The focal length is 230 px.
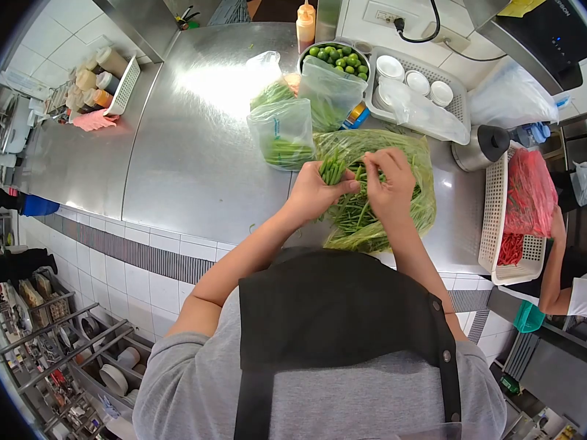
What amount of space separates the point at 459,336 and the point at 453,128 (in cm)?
47.3

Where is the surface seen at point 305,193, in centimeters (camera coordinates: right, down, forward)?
(1.8, -4.0, 34.0)

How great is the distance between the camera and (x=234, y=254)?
1.139ft

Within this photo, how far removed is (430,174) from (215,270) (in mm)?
518

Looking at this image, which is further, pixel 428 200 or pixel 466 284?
pixel 466 284

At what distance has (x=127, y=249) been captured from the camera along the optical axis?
5.201 feet

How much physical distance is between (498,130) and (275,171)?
616 millimetres

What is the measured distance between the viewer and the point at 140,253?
1.591m

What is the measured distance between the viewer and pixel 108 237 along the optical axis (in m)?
1.608

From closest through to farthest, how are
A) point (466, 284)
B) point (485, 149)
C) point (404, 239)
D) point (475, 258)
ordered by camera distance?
point (404, 239) → point (485, 149) → point (475, 258) → point (466, 284)

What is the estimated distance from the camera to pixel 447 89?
1.552 ft

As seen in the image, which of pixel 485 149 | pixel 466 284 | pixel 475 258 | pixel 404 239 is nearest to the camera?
pixel 404 239

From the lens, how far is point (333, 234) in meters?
0.559

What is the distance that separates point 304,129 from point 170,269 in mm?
1608

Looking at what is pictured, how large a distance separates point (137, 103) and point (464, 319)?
2628 millimetres

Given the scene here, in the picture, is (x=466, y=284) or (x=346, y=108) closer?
(x=346, y=108)

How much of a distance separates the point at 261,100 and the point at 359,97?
0.250 metres

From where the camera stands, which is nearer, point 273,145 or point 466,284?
point 273,145

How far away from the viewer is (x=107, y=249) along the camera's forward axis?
5.251ft

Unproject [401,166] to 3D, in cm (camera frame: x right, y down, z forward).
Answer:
(16.0, -8.0, 30.2)

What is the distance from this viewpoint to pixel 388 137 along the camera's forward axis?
1.516ft

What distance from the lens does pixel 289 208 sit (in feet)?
1.118

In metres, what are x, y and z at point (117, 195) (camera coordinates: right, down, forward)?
(-0.610, -0.084, 0.598)
